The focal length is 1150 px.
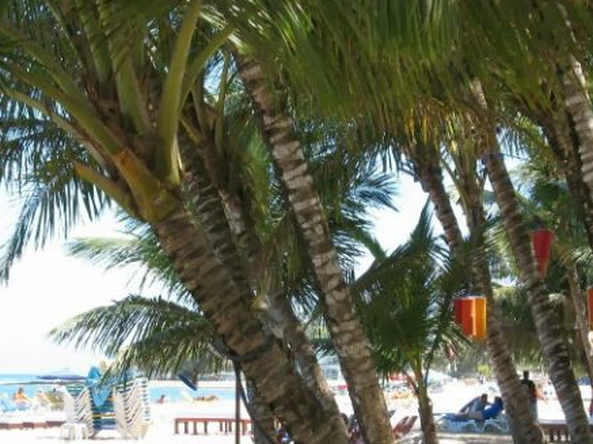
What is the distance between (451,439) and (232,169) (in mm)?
20194

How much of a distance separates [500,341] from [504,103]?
8034mm

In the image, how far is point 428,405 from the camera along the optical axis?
717 inches

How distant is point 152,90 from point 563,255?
1994 centimetres

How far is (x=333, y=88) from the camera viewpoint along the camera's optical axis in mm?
5051

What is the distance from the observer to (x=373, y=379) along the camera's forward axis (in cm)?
727

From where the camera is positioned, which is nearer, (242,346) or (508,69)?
(242,346)

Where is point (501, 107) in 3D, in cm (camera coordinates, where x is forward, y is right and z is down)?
(1016, 177, -98)

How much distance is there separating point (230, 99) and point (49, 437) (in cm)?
1669

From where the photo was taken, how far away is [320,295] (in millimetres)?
7651

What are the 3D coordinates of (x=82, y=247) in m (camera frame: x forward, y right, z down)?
(20.25, -3.81, 0.45)

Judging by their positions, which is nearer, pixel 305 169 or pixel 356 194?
pixel 305 169

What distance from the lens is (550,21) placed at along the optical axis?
495 cm

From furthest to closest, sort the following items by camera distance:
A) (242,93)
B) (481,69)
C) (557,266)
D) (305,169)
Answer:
(557,266)
(242,93)
(305,169)
(481,69)

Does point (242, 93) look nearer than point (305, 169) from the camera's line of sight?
No

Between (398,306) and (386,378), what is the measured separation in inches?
141

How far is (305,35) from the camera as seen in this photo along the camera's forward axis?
4.29m

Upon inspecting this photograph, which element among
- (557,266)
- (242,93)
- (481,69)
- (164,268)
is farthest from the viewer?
(557,266)

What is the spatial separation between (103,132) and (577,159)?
17.5 ft

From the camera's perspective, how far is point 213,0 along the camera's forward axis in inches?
173

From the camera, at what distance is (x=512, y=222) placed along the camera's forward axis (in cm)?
1428

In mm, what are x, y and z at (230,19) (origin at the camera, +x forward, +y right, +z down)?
(4353, -251, -757)

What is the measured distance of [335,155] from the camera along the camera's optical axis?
13396 mm
